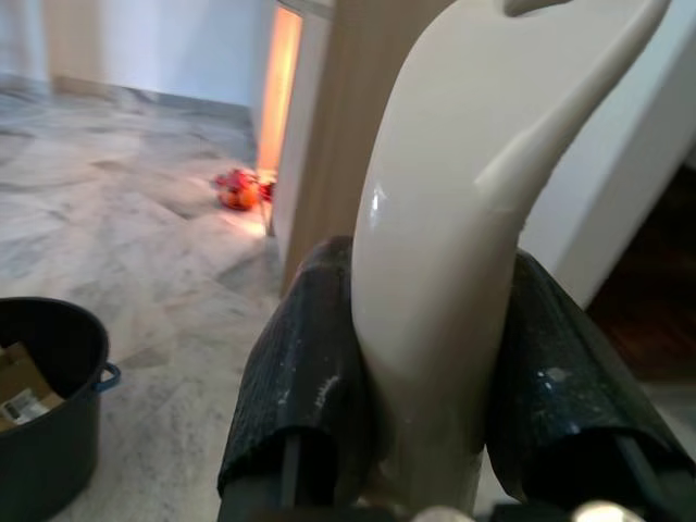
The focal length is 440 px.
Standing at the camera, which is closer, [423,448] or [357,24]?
[423,448]

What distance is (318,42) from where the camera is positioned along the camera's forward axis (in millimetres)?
1074

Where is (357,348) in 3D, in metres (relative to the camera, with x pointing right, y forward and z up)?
(0.001, 0.061, -0.013)

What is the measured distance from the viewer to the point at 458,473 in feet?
0.224

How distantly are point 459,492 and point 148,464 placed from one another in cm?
93.3

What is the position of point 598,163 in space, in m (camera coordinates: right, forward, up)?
(0.483, 0.848, 0.177)

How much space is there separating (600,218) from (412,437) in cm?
92.8

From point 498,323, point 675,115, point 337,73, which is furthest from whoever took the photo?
point 337,73

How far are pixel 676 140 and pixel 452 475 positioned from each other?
3.186ft

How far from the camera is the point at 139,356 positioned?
104.7 cm

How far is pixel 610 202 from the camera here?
0.839 m

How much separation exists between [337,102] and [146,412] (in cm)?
80.7

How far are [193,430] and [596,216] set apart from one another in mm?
913

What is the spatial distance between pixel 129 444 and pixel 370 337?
974 mm

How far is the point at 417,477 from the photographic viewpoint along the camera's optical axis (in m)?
0.067

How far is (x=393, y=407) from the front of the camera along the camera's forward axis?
6.3 centimetres

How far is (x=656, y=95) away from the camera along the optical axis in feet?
2.543

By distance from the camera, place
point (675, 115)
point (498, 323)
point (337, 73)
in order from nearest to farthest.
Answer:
point (498, 323) → point (675, 115) → point (337, 73)

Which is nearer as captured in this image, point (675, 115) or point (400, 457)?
point (400, 457)

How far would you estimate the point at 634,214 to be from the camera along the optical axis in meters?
0.866

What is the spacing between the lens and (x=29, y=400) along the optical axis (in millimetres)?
793

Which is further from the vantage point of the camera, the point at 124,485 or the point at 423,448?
the point at 124,485

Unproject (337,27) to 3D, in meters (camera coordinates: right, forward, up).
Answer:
(-0.023, 0.950, 0.492)
